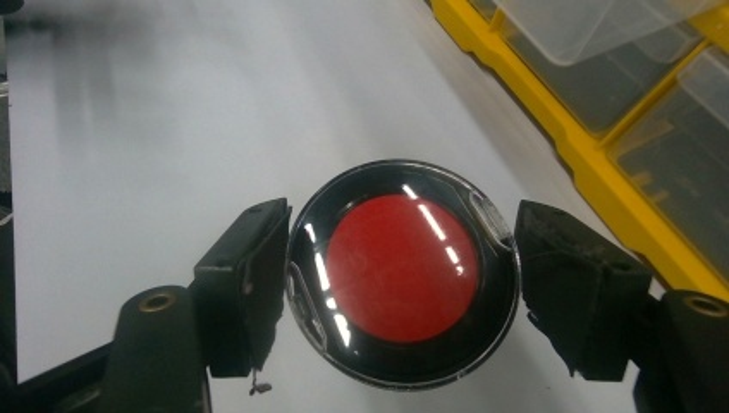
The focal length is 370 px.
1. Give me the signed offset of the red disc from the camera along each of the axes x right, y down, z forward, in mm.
(8, 10, 82)
